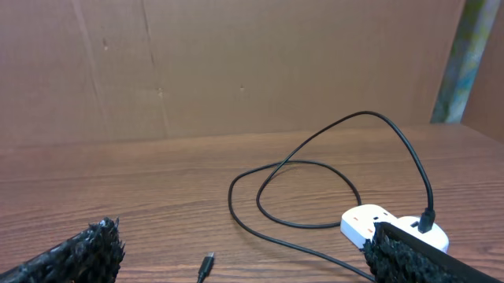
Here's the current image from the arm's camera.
1. Is it a move to the right to line the TCP up with the white adapter at [359, 218]? Write 1 for yes and 0 for no.
1
2. What is the Euclidean distance from the gripper fingertips to the black plug at [428, 217]? Use a full sentence.
Right now, the black plug at [428, 217] is 24.0 cm from the gripper tips.
3. I need the approach-axis distance from the fingertips to the white adapter at [359, 218]. Use a full sentence.
The forward offset of the white adapter at [359, 218] from the gripper's fingertips along the approach axis is 18.3 cm.
